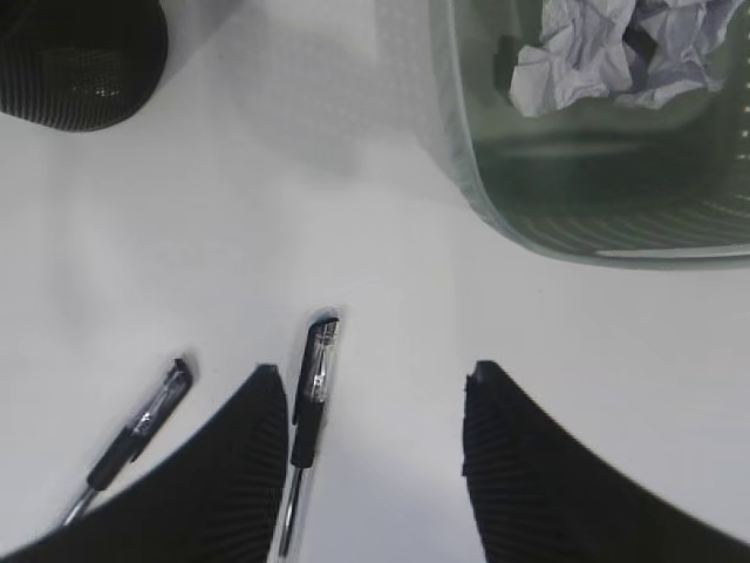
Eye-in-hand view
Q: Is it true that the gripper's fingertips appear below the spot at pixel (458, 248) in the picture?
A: Yes.
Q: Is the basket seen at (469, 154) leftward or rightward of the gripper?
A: For the basket seen at (469, 154), it's right.
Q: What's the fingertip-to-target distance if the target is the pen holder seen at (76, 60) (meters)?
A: The pen holder seen at (76, 60) is 0.140 meters away.
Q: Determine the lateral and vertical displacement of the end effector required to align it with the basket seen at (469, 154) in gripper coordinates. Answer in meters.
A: The sideways and vertical offset from the gripper's axis to the basket seen at (469, 154) is 0.029 meters to the right and 0.034 meters up.
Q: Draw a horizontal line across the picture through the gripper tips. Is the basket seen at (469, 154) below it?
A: No.
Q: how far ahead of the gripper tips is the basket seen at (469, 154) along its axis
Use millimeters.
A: It's 58 millimeters.
